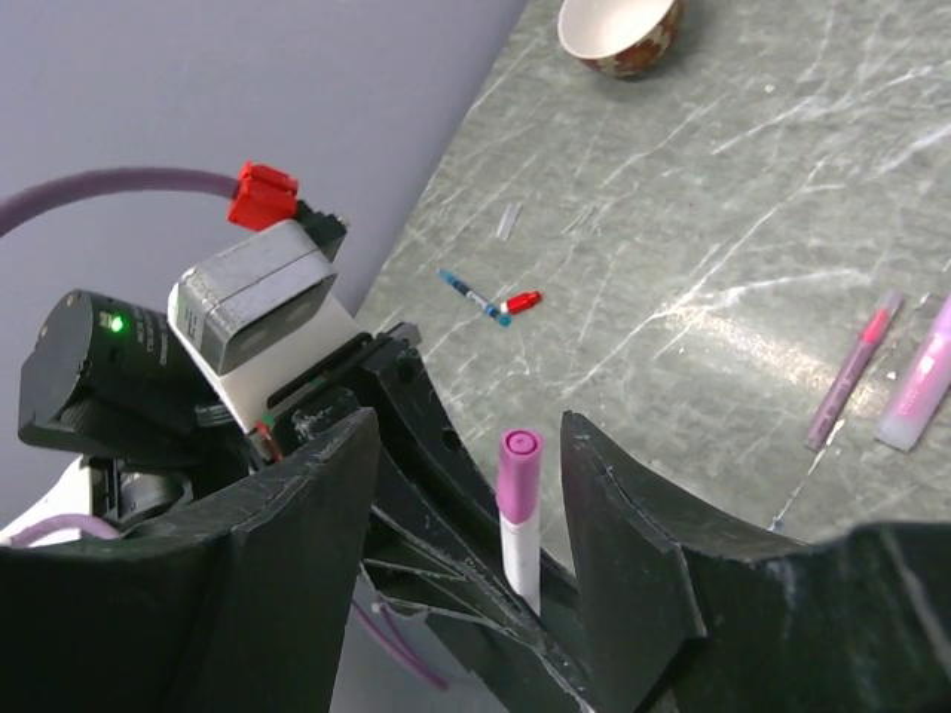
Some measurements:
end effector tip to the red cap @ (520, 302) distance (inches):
17
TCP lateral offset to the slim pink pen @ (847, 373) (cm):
right: 25
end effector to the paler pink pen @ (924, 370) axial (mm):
145
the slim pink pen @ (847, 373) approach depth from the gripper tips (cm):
16
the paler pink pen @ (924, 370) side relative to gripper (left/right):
right
